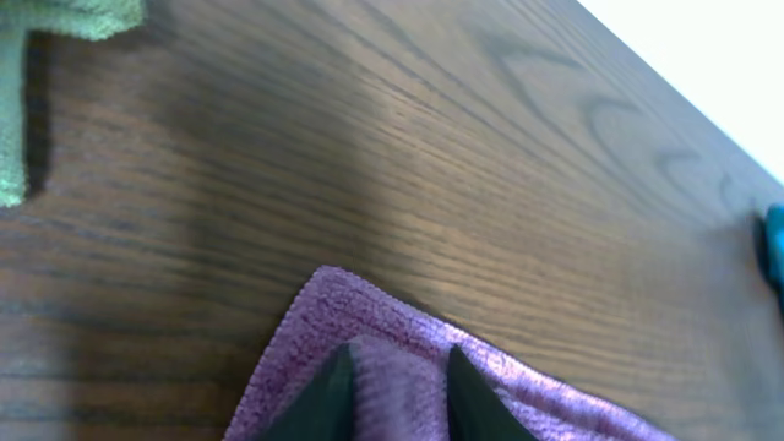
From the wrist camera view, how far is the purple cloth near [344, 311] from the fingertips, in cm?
4.3 cm
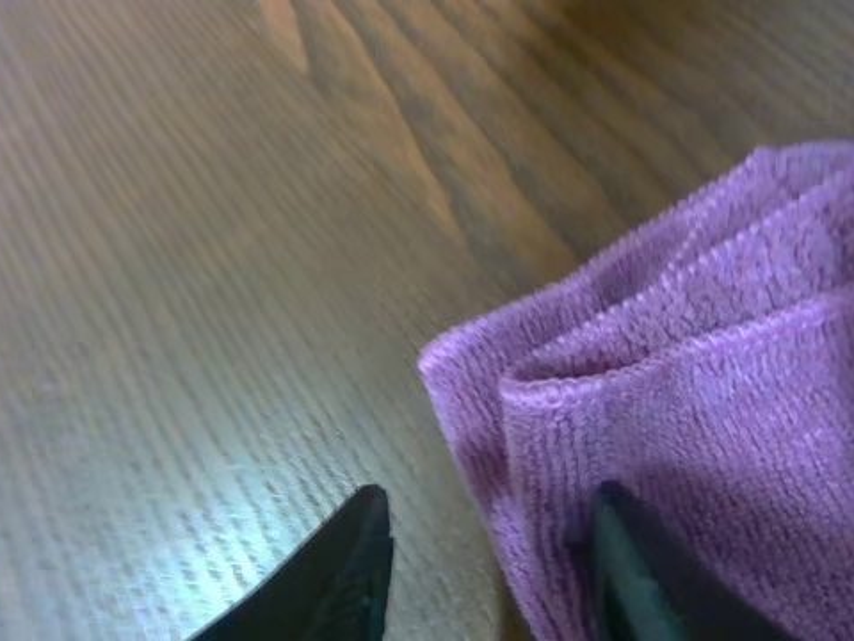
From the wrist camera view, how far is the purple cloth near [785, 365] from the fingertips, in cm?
6.2 cm
